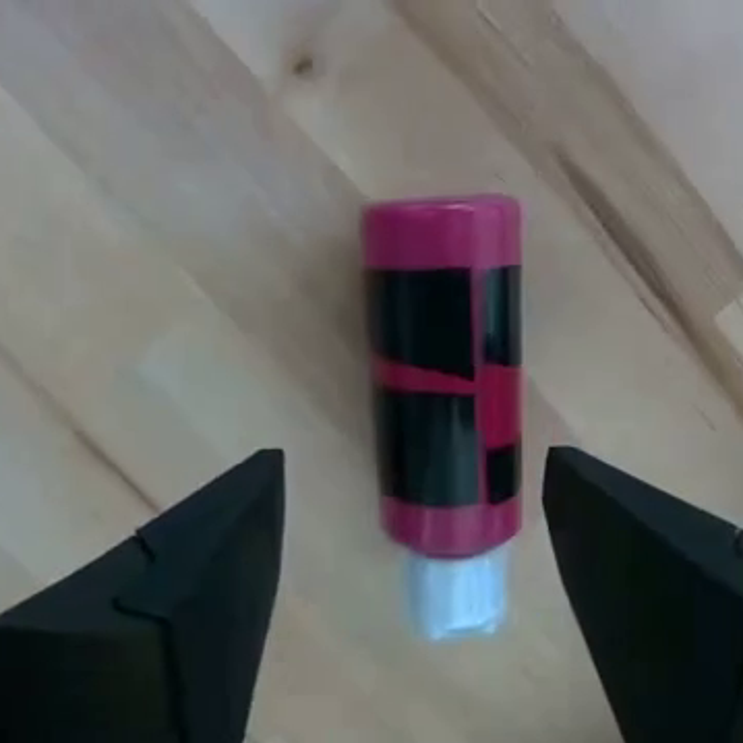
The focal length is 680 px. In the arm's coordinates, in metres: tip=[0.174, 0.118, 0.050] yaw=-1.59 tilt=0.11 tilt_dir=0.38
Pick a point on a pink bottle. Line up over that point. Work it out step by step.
Pink bottle: at (443, 398)
Going straight down, the gripper lands at: (424, 421)
Error right in the image ≈ 0.004 m
Error up in the image ≈ 0.005 m
Image right, in the arm's axes = (cos(yaw), sin(yaw)) = (cos(-1.59), sin(-1.59)) = (-0.019, -1.000)
Image up, in the arm's axes = (-sin(yaw), cos(yaw)) = (1.000, -0.019)
Move = error right · image right + error up · image up = 0.004 · (-0.019, -1.000) + 0.005 · (1.000, -0.019) = (0.005, -0.004) m
Goal = tip + move = (0.174, 0.118) + (0.005, -0.004) = (0.179, 0.114) m
Distance to move = √(0.005² + (-0.004)²) = 0.006 m
Lined up already (within 0.02 m)? 0.006 < 0.02, so yes
